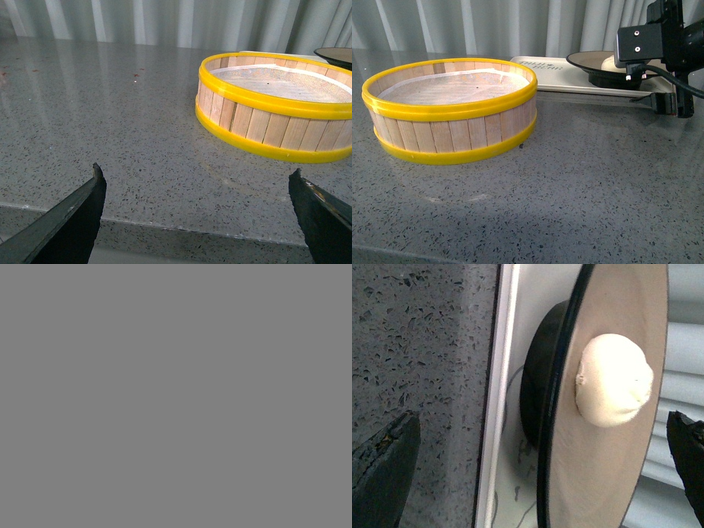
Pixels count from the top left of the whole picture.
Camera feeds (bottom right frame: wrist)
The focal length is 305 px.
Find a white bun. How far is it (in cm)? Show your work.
Position in the image: (613, 381)
Edge pixels: (601, 426), (626, 338)
Apparent size = sqrt((626 - 601)**2 + (426 - 338)**2) = 91 px
True size ~ 5.3 cm
Distance = focal length * true size / apparent size = 305 * 5.3 / 91 = 17.8 cm
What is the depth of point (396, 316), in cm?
10.9
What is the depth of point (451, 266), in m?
0.126
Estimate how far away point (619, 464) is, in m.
0.244
